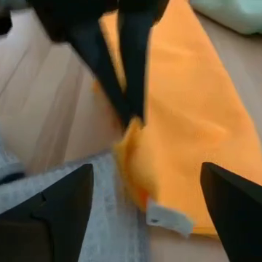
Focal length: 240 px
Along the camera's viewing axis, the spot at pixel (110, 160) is 176 millimeters out.
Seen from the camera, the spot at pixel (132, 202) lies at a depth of 160 millimeters.
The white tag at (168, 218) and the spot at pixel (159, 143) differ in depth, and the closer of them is the white tag at (168, 218).
